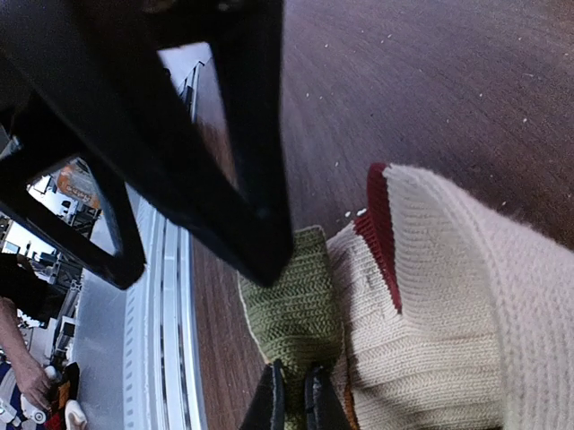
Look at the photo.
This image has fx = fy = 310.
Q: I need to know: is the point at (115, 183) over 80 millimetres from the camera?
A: yes
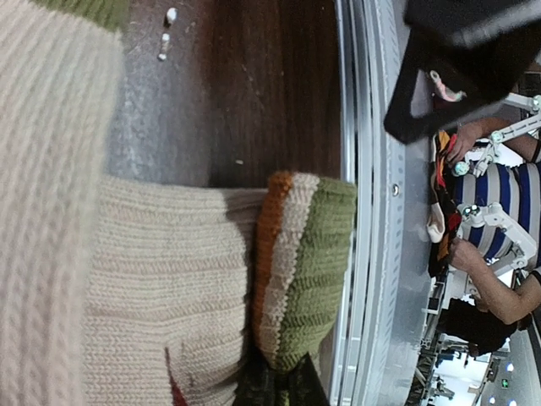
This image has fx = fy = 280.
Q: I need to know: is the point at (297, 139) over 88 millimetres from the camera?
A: yes
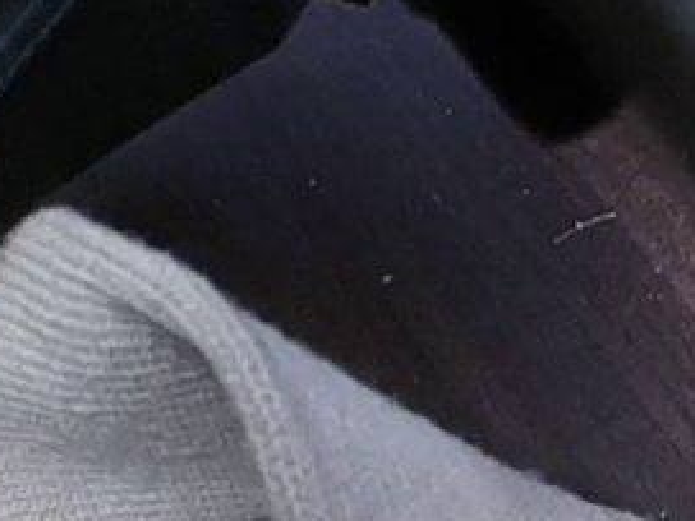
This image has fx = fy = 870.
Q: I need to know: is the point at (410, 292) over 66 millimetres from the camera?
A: yes
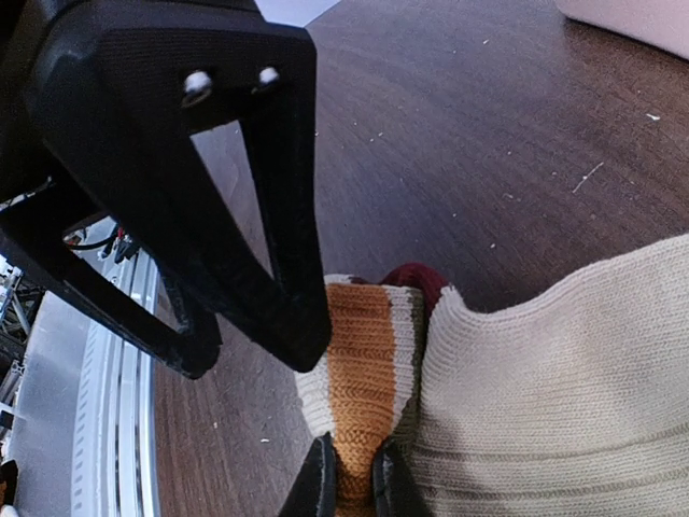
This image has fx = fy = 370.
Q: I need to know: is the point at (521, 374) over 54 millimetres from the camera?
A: yes
